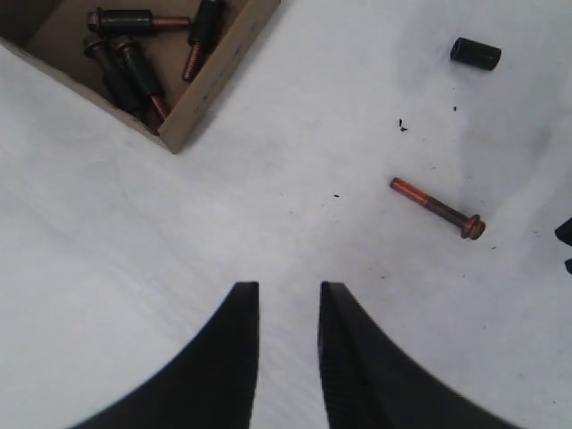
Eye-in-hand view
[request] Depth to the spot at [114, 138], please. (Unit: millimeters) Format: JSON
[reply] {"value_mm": 330}
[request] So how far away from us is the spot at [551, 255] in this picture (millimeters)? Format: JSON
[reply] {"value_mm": 340}
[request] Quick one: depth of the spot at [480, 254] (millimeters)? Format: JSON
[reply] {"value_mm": 337}
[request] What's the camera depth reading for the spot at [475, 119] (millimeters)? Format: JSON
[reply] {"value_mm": 352}
